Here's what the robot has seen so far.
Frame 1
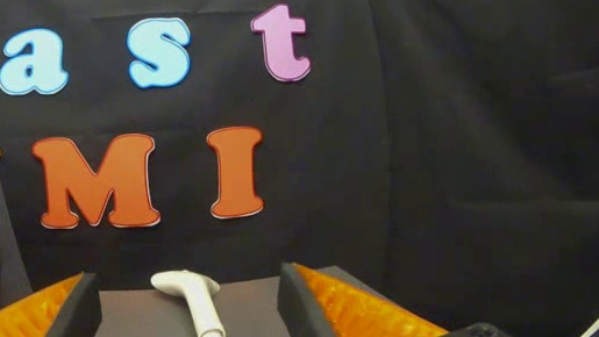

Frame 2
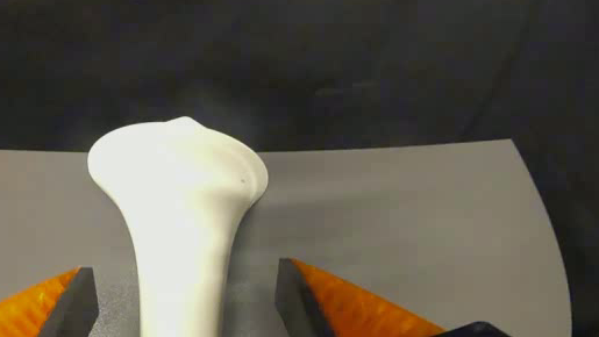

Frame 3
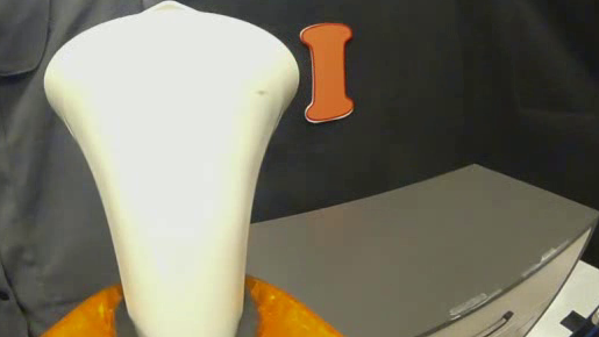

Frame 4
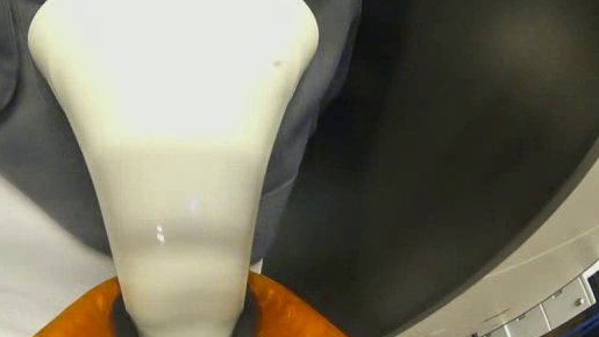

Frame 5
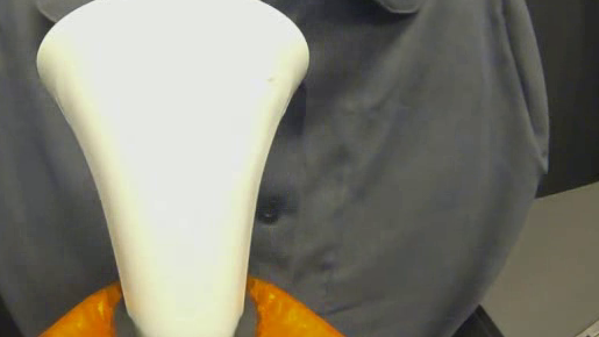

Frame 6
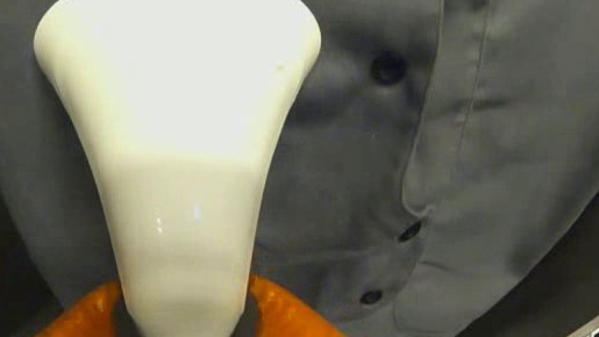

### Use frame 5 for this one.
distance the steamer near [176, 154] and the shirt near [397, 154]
182 millimeters

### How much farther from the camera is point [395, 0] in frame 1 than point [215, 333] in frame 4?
1124 millimeters

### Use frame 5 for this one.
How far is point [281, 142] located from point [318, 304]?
157 millimeters

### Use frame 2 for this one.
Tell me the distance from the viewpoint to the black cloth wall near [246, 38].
754 millimeters

